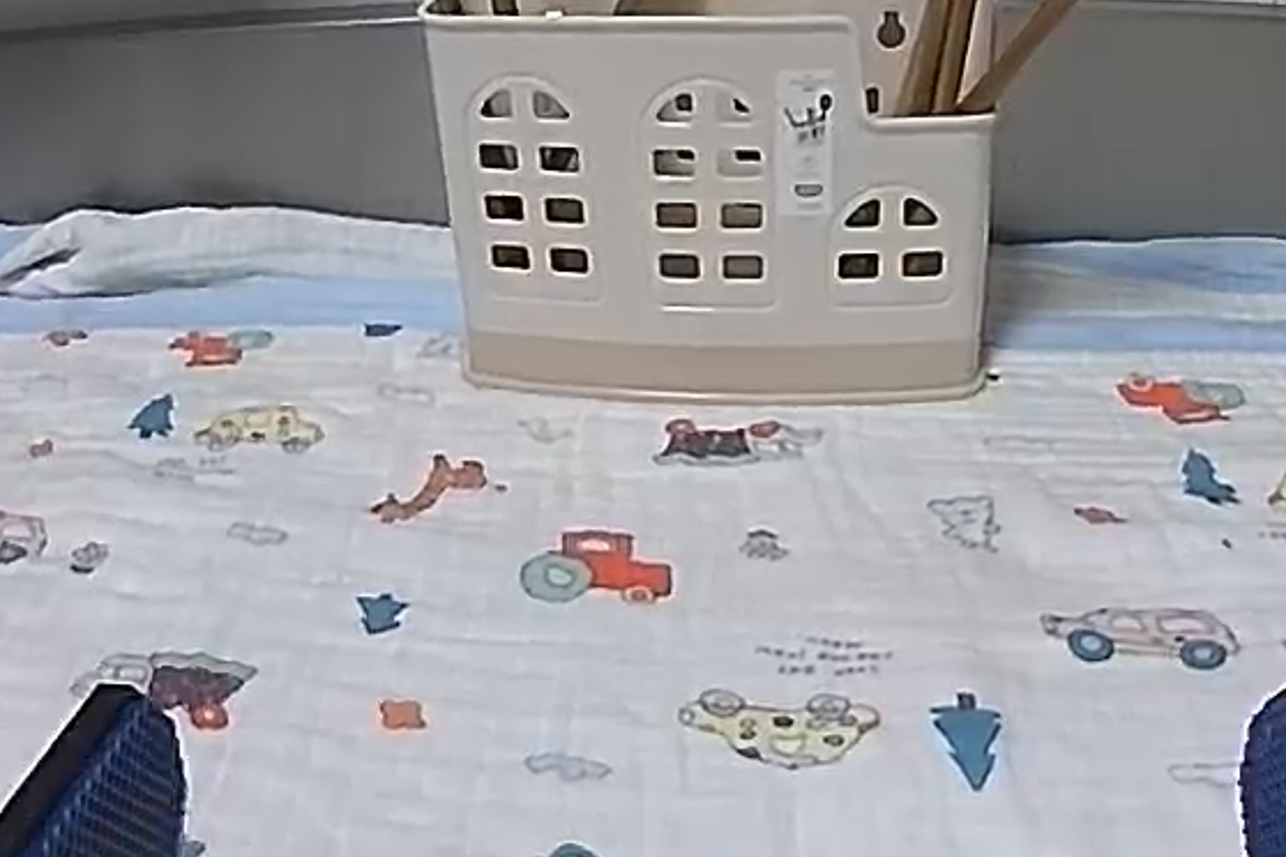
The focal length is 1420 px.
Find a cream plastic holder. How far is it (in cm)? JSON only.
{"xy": [685, 196], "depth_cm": 48.0}
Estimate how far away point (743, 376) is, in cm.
50.9
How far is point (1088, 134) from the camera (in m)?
0.59
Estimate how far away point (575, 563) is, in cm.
43.0
